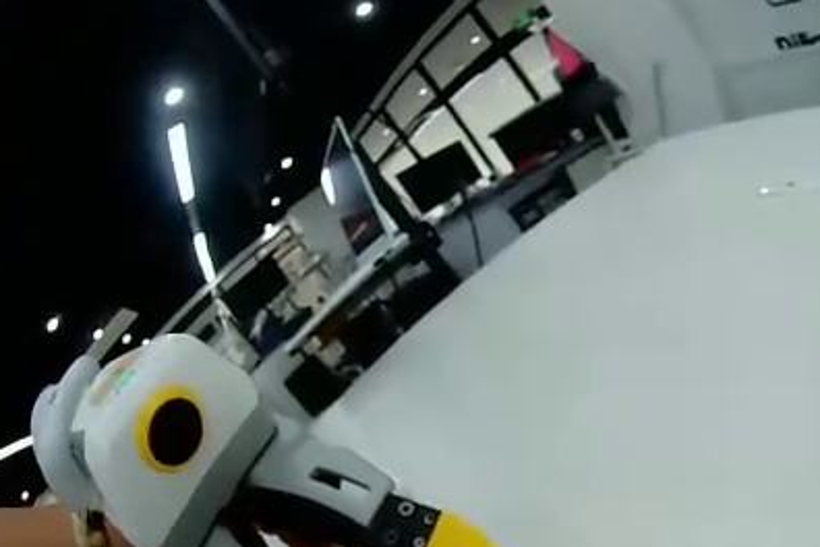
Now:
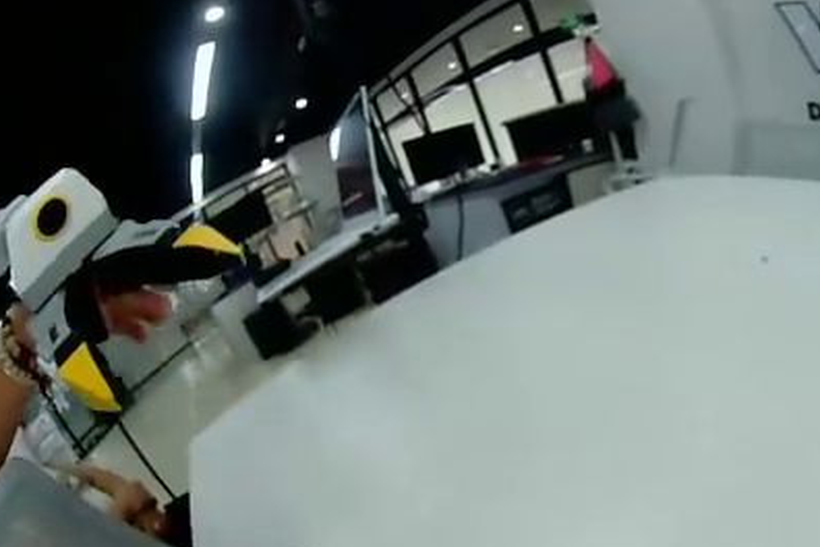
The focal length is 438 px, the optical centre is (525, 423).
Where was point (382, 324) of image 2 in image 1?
[413, 345]
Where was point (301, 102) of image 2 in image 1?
[286, 161]
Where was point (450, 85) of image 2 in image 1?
[427, 112]
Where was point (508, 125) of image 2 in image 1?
[494, 136]
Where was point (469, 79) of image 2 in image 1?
[443, 101]
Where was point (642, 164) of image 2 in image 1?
[636, 139]
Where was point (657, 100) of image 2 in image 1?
[630, 73]
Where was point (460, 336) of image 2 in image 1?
[495, 337]
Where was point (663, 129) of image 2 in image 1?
[645, 99]
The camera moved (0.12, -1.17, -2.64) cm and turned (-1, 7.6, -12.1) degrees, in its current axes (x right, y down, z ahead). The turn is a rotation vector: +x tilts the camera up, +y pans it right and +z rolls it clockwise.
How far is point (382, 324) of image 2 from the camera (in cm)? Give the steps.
Same point in image 1: (413, 345)
Lens distortion: too large to triangulate
Depth by eye: about 55.5 cm
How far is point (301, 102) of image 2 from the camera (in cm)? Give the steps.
Same point in image 1: (286, 161)
Lens distortion: too large to triangulate
Depth by eye: about 323.3 cm
